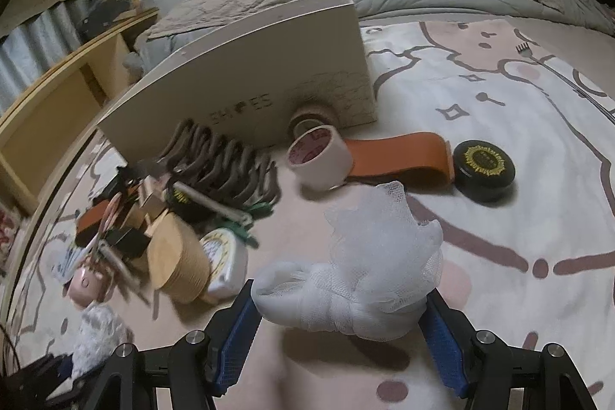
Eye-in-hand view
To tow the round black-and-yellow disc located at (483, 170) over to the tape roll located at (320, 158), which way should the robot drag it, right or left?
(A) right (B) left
(B) left
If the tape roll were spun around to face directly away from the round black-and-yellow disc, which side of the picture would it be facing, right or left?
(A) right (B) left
(B) left
